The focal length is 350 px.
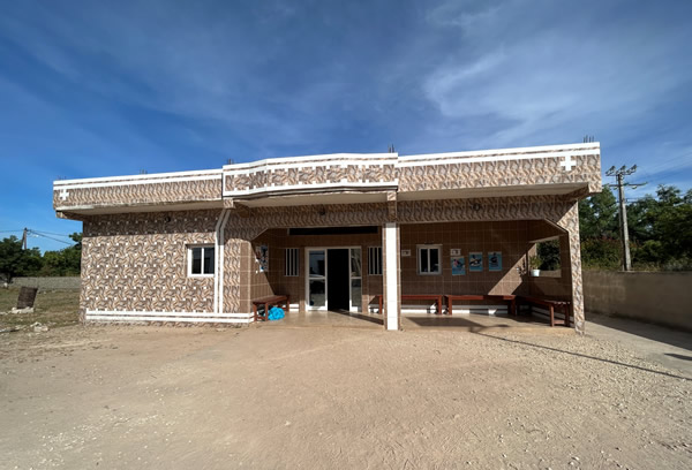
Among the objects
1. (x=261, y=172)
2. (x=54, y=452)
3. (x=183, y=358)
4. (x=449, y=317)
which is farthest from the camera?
(x=449, y=317)

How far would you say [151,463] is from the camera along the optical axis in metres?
2.95

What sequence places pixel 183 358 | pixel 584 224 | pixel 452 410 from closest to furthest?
pixel 452 410 → pixel 183 358 → pixel 584 224

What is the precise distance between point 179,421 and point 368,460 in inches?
84.6

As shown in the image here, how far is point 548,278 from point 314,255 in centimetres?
685

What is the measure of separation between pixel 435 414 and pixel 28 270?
42.1 meters

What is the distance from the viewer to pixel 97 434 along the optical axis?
350 cm

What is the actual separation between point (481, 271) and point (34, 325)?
13.1 m

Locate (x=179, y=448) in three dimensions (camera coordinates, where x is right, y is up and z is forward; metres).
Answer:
(-1.52, -1.96, 3.21)

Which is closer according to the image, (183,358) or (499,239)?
(183,358)

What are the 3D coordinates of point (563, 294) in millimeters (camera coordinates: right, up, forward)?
(5316, -1452, 8570)

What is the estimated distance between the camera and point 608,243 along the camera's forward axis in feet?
66.2

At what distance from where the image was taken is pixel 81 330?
9.38m

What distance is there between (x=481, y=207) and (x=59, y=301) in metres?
19.9

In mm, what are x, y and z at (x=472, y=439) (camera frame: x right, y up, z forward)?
(1192, -1932, 3309)

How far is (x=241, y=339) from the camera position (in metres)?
7.90

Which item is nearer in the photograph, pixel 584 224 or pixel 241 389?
pixel 241 389

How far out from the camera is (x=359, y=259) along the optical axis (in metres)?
11.2

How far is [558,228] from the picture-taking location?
320 inches

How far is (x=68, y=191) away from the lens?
1001 cm

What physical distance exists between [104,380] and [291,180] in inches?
201

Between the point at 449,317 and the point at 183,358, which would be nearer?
the point at 183,358

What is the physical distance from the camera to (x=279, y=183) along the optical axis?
8.23 meters
